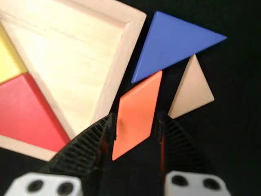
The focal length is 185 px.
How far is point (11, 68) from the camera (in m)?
0.121
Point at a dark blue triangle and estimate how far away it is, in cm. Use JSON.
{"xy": [171, 40], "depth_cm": 12.0}
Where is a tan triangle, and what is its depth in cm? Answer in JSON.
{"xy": [191, 87], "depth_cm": 12.9}
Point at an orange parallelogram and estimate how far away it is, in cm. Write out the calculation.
Pixel: (136, 102)
Edge pixels: (117, 112), (153, 118)
Span in the image = sqrt((153 - 117)^2 + (118 - 112)^2) = 36 px
Actual span ≈ 2.6 cm
Distance from the camera = focal length * actual span / span in the image = 185 * 2.6 / 36 = 13.4 cm
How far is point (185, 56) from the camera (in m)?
0.123
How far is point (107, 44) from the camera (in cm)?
12.4
